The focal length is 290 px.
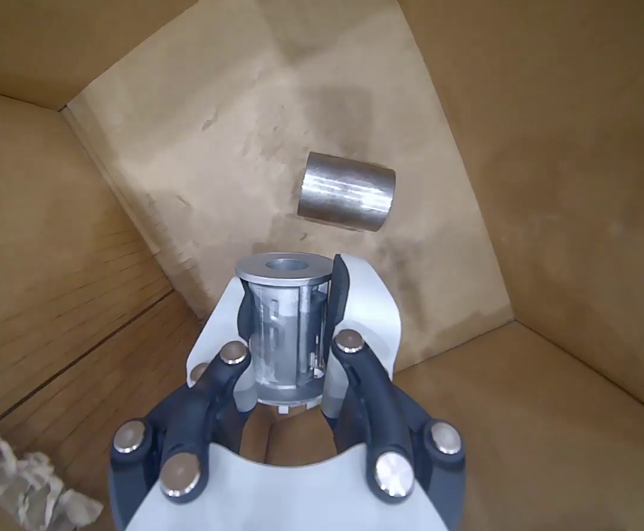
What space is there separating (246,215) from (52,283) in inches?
4.45

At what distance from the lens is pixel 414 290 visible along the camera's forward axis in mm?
218

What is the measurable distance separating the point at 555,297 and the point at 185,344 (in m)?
0.24

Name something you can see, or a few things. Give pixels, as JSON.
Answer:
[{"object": "plain metal cylinder", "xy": [347, 199]}]

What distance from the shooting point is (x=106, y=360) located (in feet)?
0.44

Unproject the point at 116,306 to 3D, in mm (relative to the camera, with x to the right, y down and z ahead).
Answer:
(-117, 25, 155)

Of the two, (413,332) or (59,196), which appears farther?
(413,332)

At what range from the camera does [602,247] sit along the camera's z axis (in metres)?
0.12

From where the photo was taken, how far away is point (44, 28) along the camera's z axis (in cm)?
11.4

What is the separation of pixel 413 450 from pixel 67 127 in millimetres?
256

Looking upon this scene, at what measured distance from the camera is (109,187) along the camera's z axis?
0.19 meters

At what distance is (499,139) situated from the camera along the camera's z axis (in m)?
0.15

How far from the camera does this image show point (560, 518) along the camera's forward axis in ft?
0.38

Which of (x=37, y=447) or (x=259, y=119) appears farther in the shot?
(x=259, y=119)

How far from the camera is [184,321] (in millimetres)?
209

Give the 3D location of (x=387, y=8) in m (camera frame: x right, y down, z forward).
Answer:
(0.040, -0.155, 0.169)

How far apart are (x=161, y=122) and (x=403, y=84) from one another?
0.16 metres

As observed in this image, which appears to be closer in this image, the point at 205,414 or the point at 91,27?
the point at 205,414
